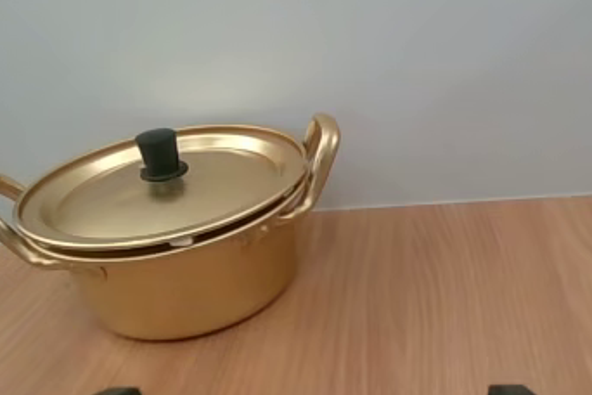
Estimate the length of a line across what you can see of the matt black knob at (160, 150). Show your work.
Physical size ≈ 3.1 cm
Edge pixels: (157, 128), (165, 181)
Apparent size = √((165 - 157)² + (181 - 128)²) = 54 px
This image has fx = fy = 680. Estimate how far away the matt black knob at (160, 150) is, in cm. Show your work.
Depth = focal length · physical size / apparent size = 680 · 3.1 / 54 = 39.0 cm
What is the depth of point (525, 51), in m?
0.442
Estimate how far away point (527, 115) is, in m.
0.464
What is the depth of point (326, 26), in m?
0.442
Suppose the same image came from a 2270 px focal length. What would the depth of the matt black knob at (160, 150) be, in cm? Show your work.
Depth = focal length · physical size / apparent size = 2270 · 3.1 / 54 = 130.3 cm
